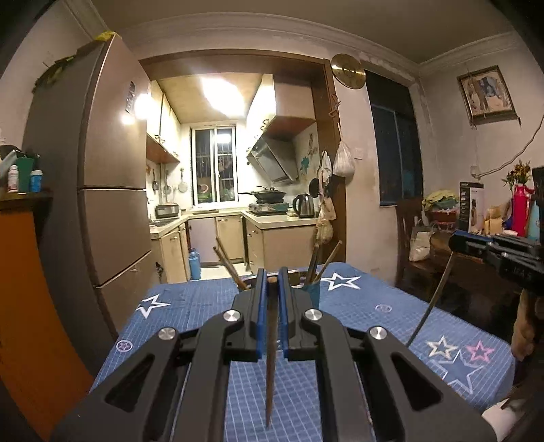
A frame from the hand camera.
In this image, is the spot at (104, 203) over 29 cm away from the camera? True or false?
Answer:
True
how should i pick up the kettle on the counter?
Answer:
by its handle, keeping it upright
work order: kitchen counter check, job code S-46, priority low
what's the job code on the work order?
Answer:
S-46
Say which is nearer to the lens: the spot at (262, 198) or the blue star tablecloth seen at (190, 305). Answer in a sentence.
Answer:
From the camera's viewpoint, the closer of the spot at (262, 198) and the blue star tablecloth seen at (190, 305) is the blue star tablecloth seen at (190, 305).
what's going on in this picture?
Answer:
a table with a blue star-patterned cloth and a holder of wooden utensils stands in front of a small kitchen, with a tall fridge on the left and dark gripper parts in the foreground.
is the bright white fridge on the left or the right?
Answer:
it's on the left, but the fridge is a dark grey-brown, not bright white.
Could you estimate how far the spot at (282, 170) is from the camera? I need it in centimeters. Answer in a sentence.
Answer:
The z-distance from the camera to the spot at (282, 170) is 233 cm.
